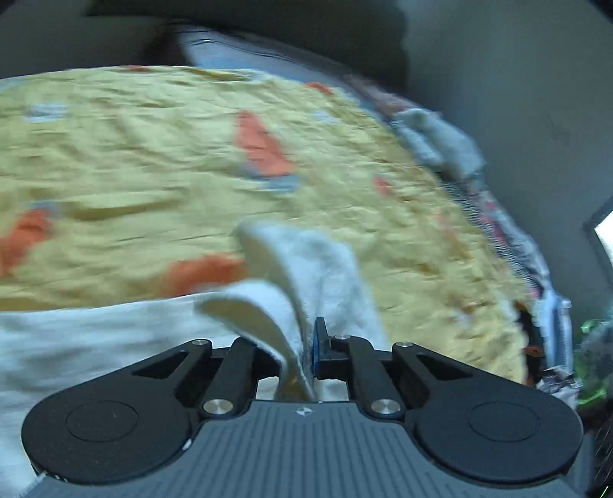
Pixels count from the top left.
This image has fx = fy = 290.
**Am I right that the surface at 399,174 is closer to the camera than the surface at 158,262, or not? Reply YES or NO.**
NO

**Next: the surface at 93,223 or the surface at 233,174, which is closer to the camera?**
surface at 93,223

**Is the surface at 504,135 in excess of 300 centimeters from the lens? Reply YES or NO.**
NO

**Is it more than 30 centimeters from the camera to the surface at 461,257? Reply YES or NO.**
YES

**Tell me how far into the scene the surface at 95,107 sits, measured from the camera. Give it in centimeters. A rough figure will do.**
29

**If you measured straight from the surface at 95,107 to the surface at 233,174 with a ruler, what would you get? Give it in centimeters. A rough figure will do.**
25

